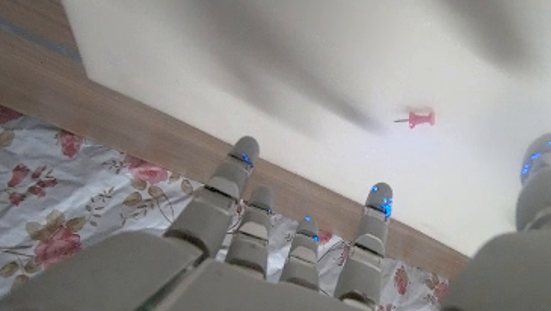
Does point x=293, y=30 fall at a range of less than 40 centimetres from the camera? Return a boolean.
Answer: True
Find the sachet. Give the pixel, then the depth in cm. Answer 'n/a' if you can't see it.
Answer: n/a
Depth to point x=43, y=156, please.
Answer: 53.6 centimetres.
